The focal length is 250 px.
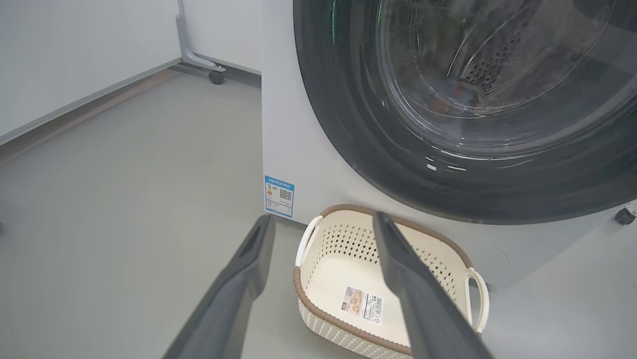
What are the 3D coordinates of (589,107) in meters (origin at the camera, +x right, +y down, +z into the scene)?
(0.315, -0.083, 0.267)

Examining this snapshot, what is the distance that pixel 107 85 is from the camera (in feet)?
2.650

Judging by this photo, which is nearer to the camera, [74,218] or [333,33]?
[333,33]

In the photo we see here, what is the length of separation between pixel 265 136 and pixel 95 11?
2.476 feet

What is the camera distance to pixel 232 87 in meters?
1.044

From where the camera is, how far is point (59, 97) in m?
0.689

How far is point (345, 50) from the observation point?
28.3cm

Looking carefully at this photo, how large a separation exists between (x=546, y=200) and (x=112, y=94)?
1253 millimetres

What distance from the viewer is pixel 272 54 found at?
1.070 ft

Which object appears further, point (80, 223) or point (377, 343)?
point (80, 223)

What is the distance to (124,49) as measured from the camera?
80.8 centimetres

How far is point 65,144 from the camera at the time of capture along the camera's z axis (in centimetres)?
68.3

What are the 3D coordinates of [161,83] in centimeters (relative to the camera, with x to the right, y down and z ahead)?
(-65.0, -39.8, 99.9)

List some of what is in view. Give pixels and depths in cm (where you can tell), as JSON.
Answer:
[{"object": "clothes", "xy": [455, 97]}, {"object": "washing machine", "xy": [299, 151], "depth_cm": 42.1}]

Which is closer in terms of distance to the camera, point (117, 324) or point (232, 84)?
point (117, 324)

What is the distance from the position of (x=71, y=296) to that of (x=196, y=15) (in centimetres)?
97.0

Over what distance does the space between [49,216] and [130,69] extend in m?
0.590

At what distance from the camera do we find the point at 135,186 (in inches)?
24.03
